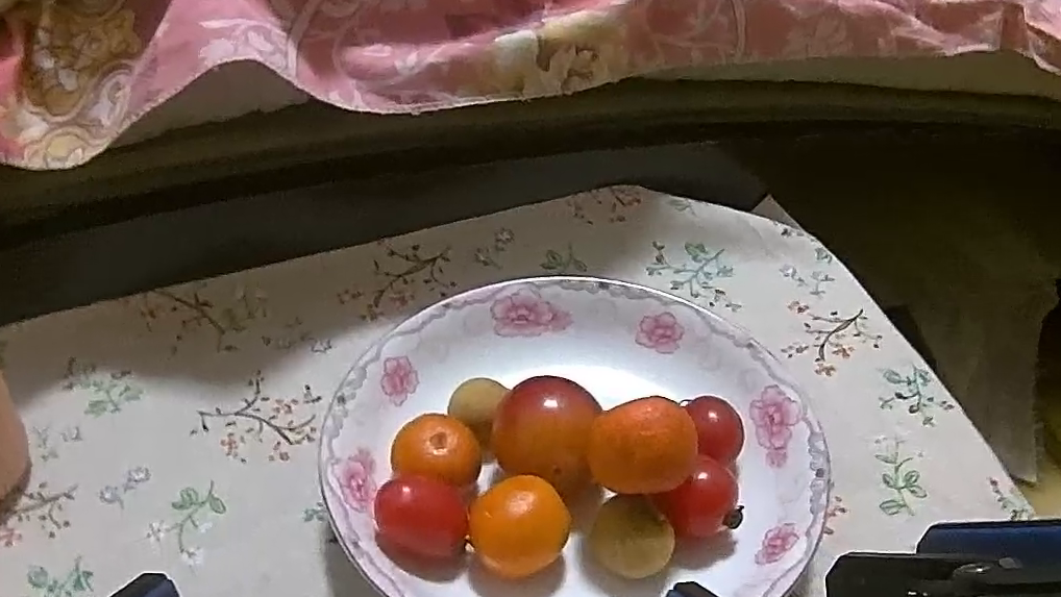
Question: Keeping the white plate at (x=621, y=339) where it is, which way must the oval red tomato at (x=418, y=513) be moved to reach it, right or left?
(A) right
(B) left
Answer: A

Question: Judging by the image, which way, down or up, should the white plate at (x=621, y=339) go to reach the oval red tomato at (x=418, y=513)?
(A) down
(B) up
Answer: A

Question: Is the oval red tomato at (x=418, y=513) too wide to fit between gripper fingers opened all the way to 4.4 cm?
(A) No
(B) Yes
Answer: A

